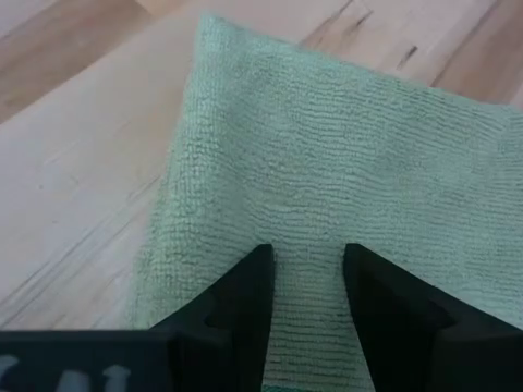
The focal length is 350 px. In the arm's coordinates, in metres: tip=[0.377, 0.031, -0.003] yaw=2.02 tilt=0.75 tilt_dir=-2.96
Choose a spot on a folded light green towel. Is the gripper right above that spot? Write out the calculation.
Folded light green towel: pixel (379, 164)
Where the gripper would land: (303, 262)
Gap right in the image ≈ 0.028 m
Gap up in the image ≈ 0.035 m
Image right, in the arm's axes = (cos(yaw), sin(yaw)) = (cos(2.02), sin(2.02)) = (-0.434, 0.901)
Image up, in the arm's axes = (-sin(yaw), cos(yaw)) = (-0.901, -0.434)
Move = gap right × image right + gap up × image up = 0.028 × (-0.434, 0.901) + 0.035 × (-0.901, -0.434) = (-0.044, 0.010) m
Goal = tip + move = (0.377, 0.031) + (-0.044, 0.010) = (0.333, 0.041) m
Distance to move = √((-0.044)² + 0.010²) = 0.045 m
Lined up (within 0.02 m)? 0.045 ≥ 0.02, so no
